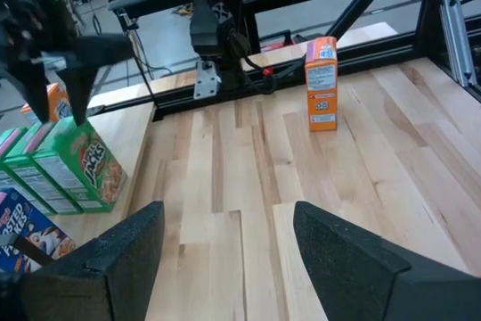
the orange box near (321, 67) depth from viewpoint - 40 centimetres.
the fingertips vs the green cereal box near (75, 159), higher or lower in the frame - Lower.
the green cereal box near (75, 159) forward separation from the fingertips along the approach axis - 24 centimetres.
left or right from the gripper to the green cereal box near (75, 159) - Left.
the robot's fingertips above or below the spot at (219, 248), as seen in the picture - Above.
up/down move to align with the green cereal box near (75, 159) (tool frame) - Down: 6 centimetres.
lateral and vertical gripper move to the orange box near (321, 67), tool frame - Right: 15 centimetres, up: 4 centimetres.
